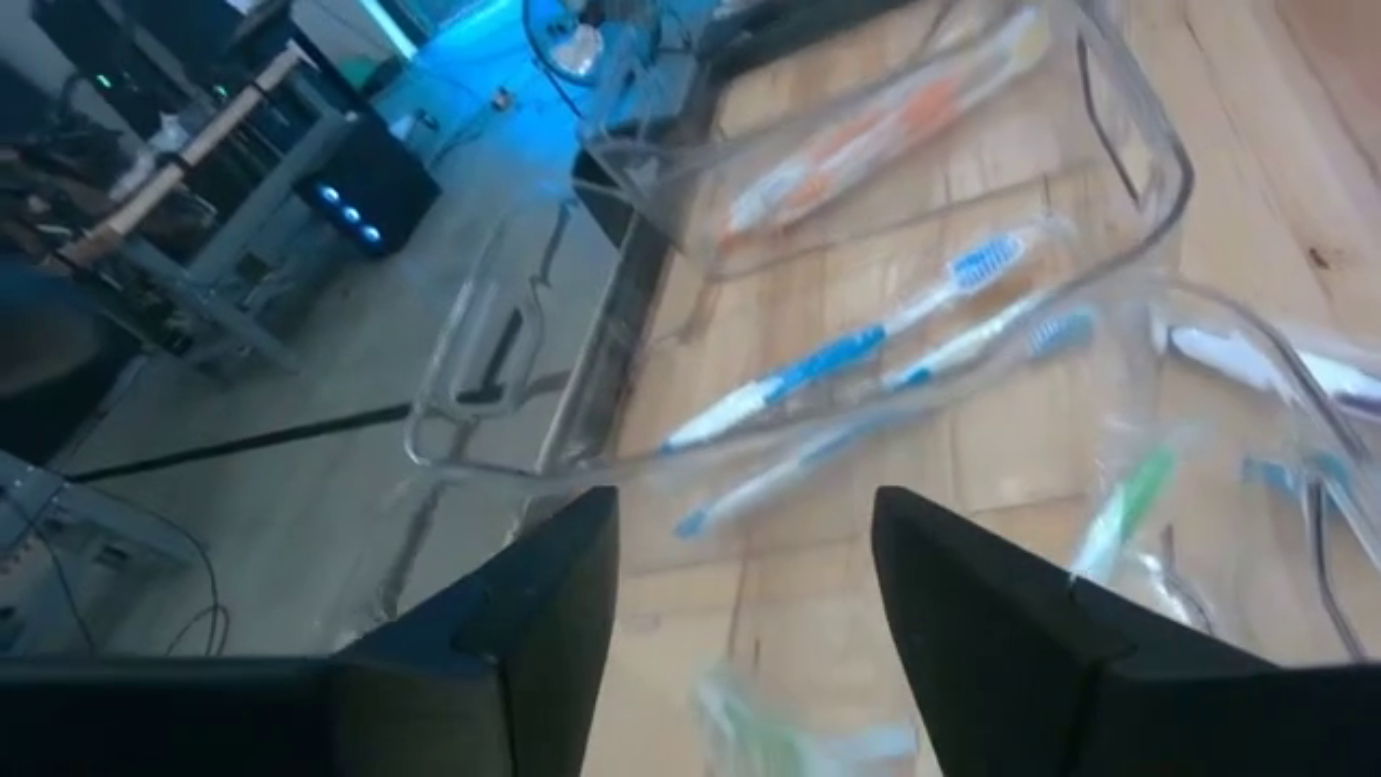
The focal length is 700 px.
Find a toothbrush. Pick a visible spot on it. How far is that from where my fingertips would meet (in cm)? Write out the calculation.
Where the fingertips would meet: pixel (760, 517), depth: about 11.0 cm
Toothbrush: pixel (985, 262), depth: about 29.6 cm
Ahead = object depth - fingertip depth = 29.6 - 11.0 = 18.6 cm
Right of the fingertips: about 11.3 cm
Down from the fingertips: about -7.5 cm
Distance = sqrt(ahead^2 + right^2 + down^2) = sqrt(18.6^2 + 11.3^2 + (-7.5)^2) = 23.0 cm
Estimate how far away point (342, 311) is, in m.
3.327
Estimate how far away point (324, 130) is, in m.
3.327
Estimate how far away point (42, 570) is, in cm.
260.9
